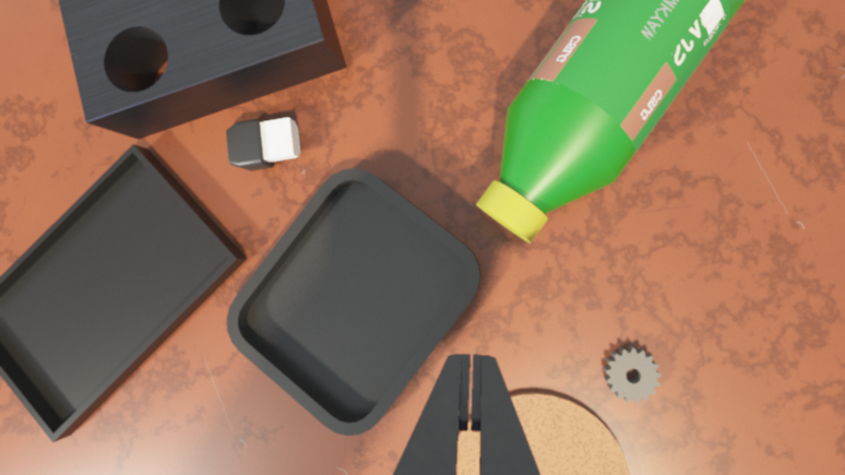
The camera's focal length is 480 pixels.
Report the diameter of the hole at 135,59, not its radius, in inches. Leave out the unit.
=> 1.3
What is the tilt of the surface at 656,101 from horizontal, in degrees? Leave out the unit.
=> 51
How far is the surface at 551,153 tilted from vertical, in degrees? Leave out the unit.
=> 60
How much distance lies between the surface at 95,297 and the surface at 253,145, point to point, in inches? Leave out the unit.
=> 4.8
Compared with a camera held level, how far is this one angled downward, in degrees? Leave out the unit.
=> 80
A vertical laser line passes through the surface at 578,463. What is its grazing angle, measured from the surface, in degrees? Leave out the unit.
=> 90
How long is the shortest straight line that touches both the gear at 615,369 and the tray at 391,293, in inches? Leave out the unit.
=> 2.8
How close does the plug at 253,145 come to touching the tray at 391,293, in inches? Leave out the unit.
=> 0.9
